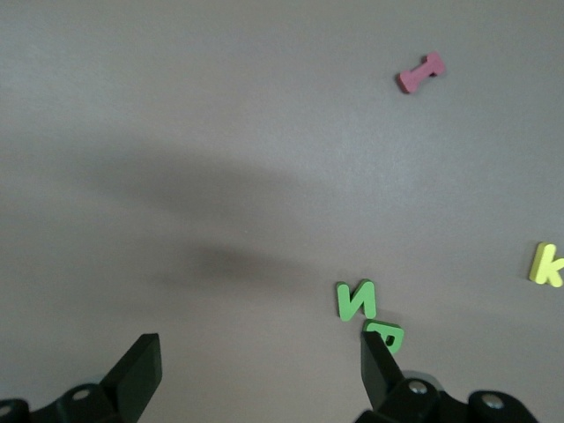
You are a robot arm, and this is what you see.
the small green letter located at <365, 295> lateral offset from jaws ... Right by 3 inches
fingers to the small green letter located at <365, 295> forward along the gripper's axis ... 4 inches
